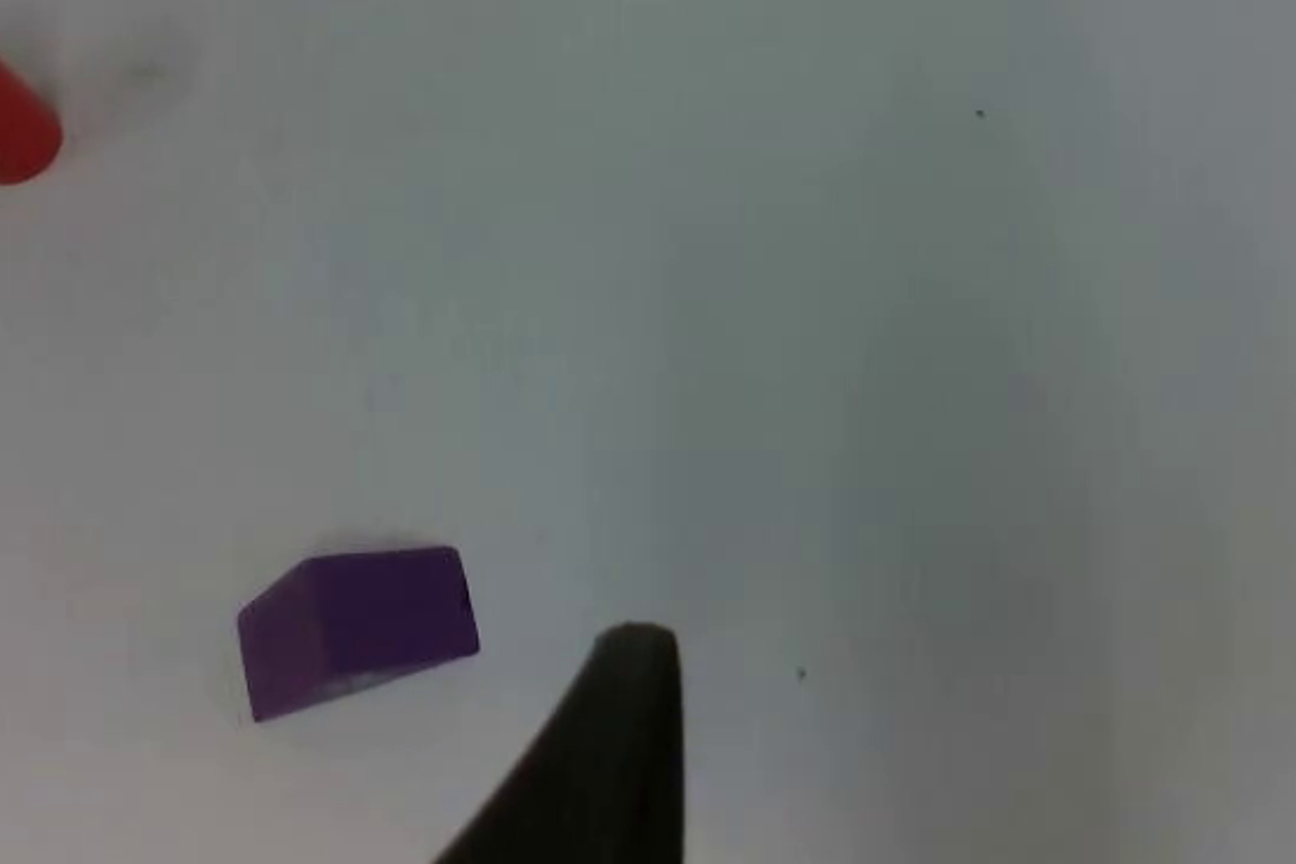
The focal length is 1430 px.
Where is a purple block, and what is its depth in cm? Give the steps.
Position in the image: (349, 622)
Endpoints: (243, 653), (465, 582)
Size in the image = √((465 - 243)² + (653 - 582)²) = 233 px
True size ≈ 5.8 cm
Depth = focal length × true size / size in the image = 1430 × 5.8 / 233 = 35.6 cm
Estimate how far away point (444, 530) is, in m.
0.384
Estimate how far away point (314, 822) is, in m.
0.358
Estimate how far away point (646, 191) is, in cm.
41.9
